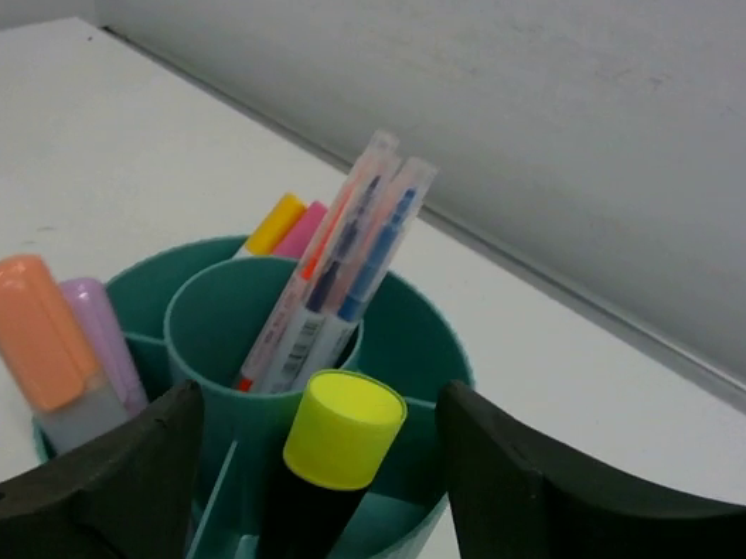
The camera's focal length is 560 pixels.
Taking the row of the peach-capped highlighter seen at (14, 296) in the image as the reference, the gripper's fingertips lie below it.
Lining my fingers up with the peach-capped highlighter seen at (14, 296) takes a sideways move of 8.7 cm left.
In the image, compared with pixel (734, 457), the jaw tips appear higher.
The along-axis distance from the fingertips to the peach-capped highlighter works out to 2.7 cm.
